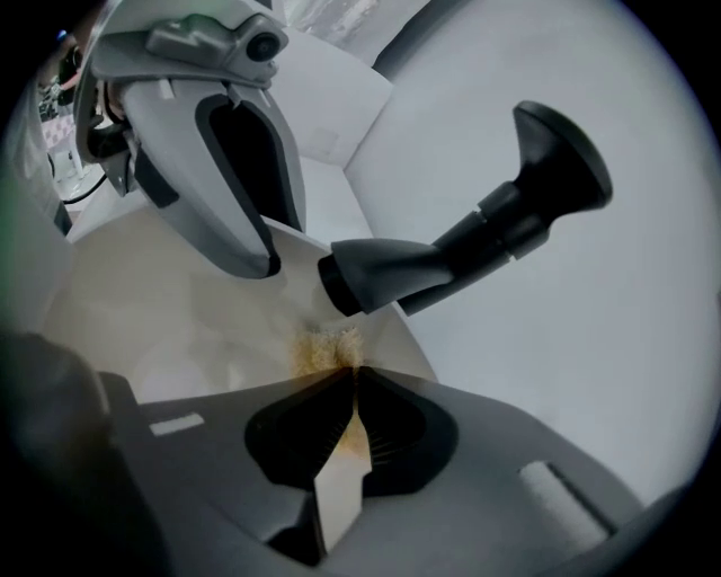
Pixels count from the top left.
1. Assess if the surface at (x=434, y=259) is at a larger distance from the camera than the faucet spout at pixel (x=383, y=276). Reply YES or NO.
YES
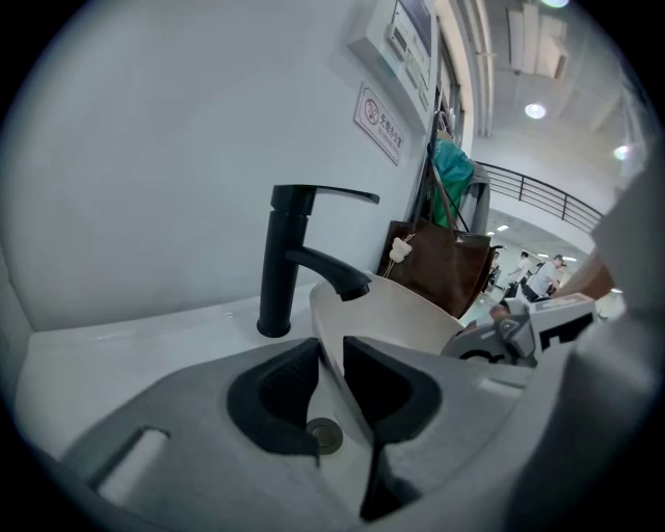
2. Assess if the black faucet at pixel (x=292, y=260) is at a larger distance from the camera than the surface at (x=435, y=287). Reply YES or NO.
NO
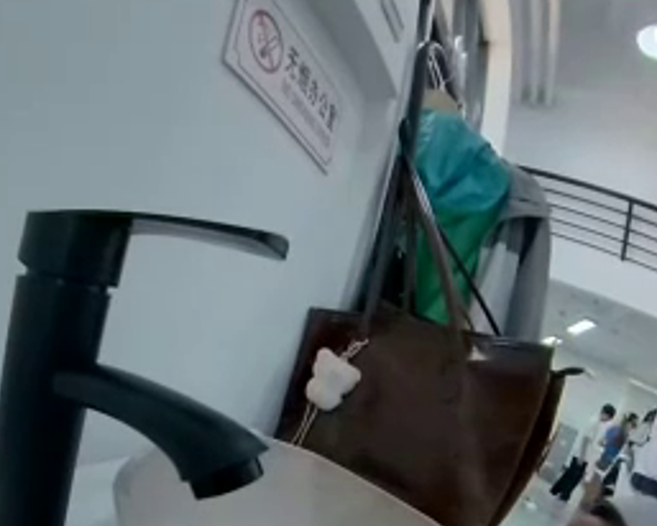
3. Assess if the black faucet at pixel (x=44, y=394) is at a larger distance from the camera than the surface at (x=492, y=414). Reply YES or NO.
NO
